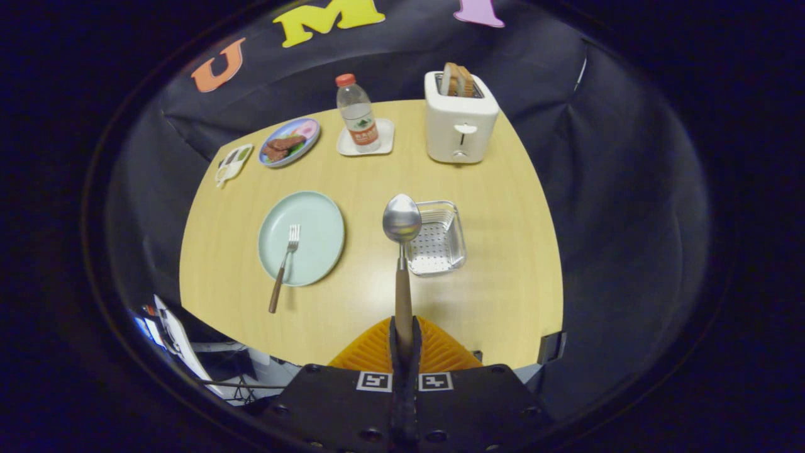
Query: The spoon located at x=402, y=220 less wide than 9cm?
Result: Yes.
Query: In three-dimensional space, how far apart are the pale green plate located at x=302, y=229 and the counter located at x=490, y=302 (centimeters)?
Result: About 38.4cm, straight-line.
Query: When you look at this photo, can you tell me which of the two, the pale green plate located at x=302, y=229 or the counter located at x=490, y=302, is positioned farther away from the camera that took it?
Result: The pale green plate is deeper.
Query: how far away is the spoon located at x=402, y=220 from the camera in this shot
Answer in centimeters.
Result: Around 18.5cm.
